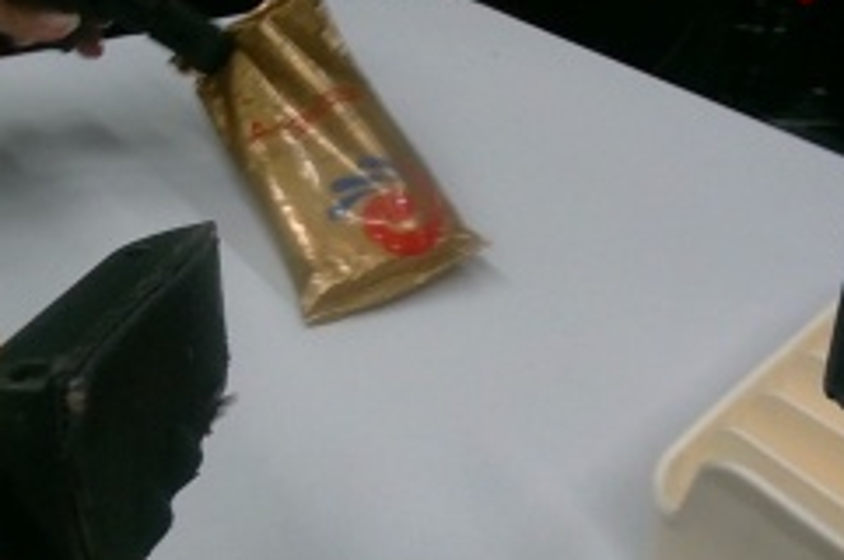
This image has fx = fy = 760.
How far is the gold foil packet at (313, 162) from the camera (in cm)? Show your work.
Physical span ≈ 7.8 cm
Edges: (257, 198), (388, 115)
Span in pixels = sqrt((388 - 257)^2 + (198 - 115)^2) = 155 px
Depth = focal length * physical span / span in pixels = 760 * 7.8 / 155 = 38.2 cm
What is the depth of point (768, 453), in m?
0.220
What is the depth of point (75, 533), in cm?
6.4
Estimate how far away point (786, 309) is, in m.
0.380
